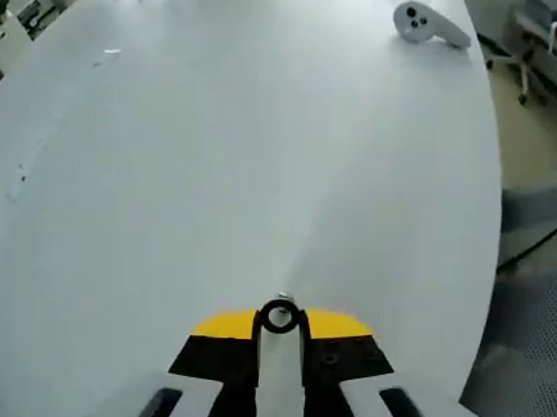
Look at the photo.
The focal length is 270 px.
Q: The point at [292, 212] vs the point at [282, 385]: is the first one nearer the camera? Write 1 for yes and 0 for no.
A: 0
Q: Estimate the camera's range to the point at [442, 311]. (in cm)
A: 19.0
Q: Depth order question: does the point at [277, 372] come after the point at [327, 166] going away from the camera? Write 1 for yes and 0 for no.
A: 0
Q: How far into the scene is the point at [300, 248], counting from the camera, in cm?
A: 21.9
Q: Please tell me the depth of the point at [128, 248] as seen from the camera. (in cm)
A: 22.6
